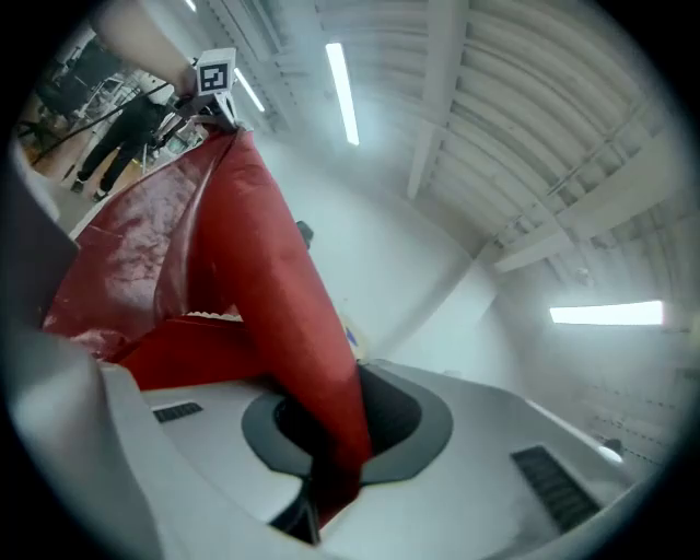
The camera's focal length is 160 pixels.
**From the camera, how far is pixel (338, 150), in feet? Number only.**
8.9

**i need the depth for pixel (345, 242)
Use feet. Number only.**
8.0

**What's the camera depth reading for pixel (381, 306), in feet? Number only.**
7.3

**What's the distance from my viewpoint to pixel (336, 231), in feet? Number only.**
8.2

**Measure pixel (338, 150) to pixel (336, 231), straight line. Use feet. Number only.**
5.7

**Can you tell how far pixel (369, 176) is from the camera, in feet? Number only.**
8.2

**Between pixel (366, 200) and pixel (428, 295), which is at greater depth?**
pixel (366, 200)

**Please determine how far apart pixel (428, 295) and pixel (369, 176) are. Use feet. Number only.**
6.9

